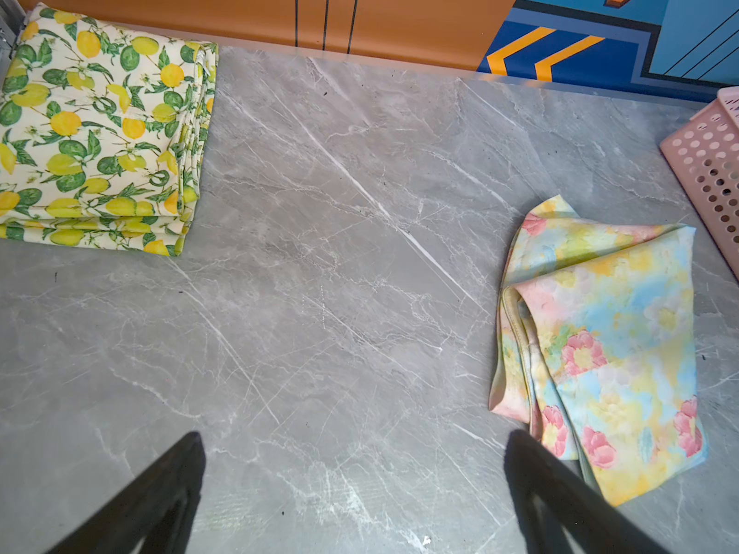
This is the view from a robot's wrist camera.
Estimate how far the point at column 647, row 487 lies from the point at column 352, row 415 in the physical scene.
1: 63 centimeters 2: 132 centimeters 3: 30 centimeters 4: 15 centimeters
3: 30 centimeters
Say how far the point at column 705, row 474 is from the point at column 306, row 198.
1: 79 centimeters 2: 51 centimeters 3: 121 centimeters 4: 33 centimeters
2: 51 centimeters
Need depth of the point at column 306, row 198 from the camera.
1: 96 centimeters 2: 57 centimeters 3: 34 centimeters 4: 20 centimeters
3: 34 centimeters
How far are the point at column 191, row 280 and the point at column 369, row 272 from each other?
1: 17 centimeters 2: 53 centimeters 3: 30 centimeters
1: 17 centimeters
